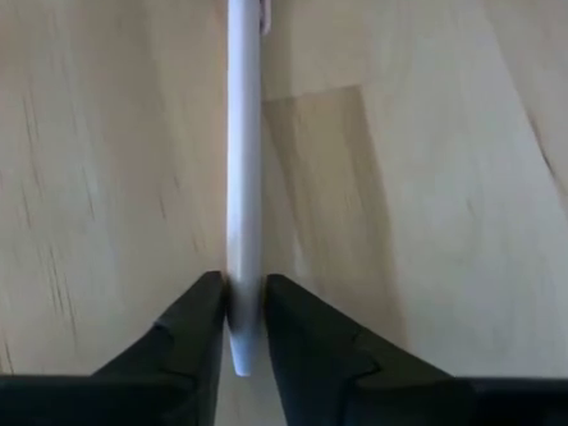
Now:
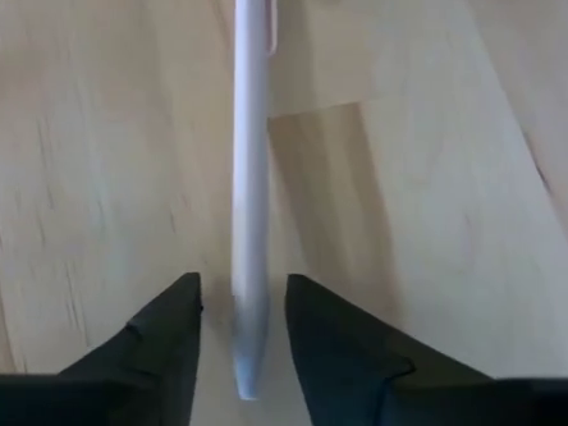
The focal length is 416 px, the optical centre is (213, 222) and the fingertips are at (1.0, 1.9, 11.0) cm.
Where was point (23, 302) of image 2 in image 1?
[8, 284]
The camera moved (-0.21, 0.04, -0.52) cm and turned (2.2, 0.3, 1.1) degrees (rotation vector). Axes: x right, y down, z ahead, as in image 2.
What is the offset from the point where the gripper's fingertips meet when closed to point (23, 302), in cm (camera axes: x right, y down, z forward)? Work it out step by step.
In image 1: (8, 284)
Lens distortion: small
With the camera's turn undone = (8, 284) rotated by (-2.2, -0.3, -1.1) degrees = (5, 305)
Shift in x = 5 - 23 = -18 px
Pixels from centre = 5 - 213 = -208 px
Depth = (focal length × move right - pixels from centre × move ahead) / shift = (416 × (-0.21) - (-208) × (-0.52)) / (-18) = (-87.36 - 108.16) / (-18) = -195.52 / (-18) = 10.9 cm
Right of the camera = (x - centre x) × depth / focal length = (23 - 213) × 10.9 / 416 = -5.0 cm
Down from the camera = (y - centre y) × depth / focal length = (302 - 222) × 10.9 / 416 = 2.1 cm
From the fingertips = (right, down, depth) - fingertips = (-5.0, 2.1, 10.9) - (1.0, 1.9, 11.0) = (-6.0, 0.2, -0.1) cm
Between the fingers? no
